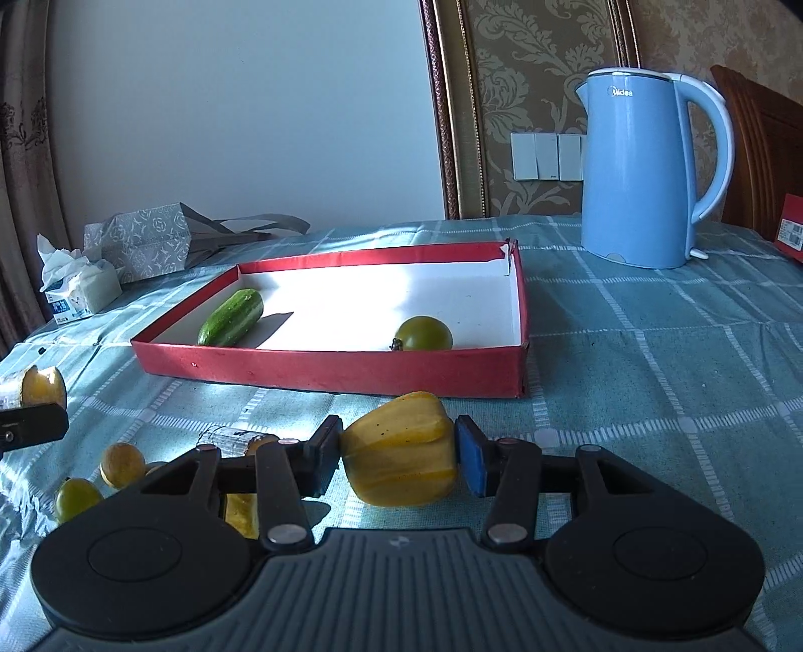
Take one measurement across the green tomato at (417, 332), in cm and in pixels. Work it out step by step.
Actual size ≈ 3.4 cm
Opposite edges: (395, 333), (451, 332)
Size in pixels = √((451 − 395)² + (333 − 332)²) = 56 px
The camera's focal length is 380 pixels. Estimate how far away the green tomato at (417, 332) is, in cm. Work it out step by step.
Depth = focal length × actual size ÷ size in pixels = 380 × 3.4 ÷ 56 = 23.1 cm
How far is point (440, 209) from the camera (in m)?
0.701
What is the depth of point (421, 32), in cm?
53.7
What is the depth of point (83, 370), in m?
0.306
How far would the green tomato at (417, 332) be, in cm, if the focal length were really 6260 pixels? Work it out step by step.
Depth = focal length × actual size ÷ size in pixels = 6260 × 3.4 ÷ 56 = 380.1 cm
